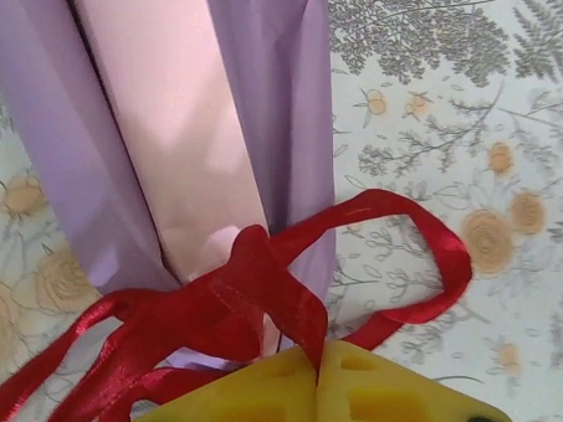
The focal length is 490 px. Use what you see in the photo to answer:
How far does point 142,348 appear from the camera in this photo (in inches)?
6.37

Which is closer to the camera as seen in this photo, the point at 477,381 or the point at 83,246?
the point at 83,246

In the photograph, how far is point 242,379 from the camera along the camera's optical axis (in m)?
0.079

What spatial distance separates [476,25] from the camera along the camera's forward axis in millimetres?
309

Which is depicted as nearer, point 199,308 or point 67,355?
point 199,308

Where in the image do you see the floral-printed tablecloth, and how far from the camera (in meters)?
(552, 142), 0.317 meters

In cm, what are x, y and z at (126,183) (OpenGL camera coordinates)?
(-4.9, 0.9, -15.5)

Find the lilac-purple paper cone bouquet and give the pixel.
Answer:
(241, 65)

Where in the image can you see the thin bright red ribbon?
[240, 293]

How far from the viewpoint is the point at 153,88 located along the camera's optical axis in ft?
0.489

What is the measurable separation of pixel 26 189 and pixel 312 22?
0.438 ft

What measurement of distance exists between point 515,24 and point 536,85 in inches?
1.80

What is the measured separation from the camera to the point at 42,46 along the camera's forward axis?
151 mm

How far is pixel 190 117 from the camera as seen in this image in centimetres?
15.0

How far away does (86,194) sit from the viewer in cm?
15.4

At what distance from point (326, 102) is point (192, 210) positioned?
7.3 centimetres

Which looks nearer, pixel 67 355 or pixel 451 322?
pixel 67 355

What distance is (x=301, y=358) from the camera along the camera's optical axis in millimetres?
86

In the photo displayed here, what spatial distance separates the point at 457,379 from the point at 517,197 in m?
0.119

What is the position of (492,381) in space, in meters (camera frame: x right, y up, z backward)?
(0.118, -0.096, -0.268)
